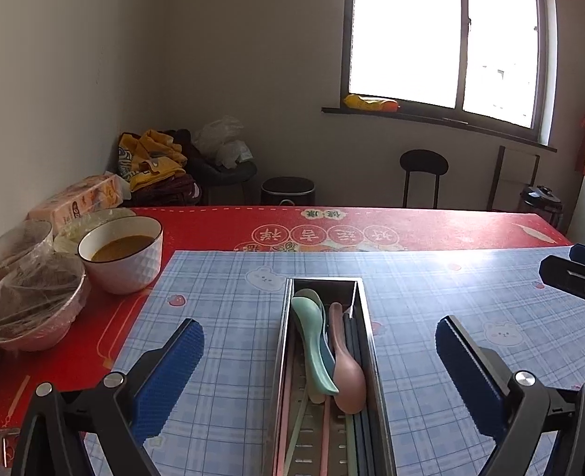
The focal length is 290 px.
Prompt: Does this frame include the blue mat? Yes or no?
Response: yes

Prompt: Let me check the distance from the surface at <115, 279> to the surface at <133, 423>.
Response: 35.5 cm

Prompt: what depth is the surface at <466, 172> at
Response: 133.5 cm

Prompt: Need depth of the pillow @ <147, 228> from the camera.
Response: I don't see any pillow in this image.

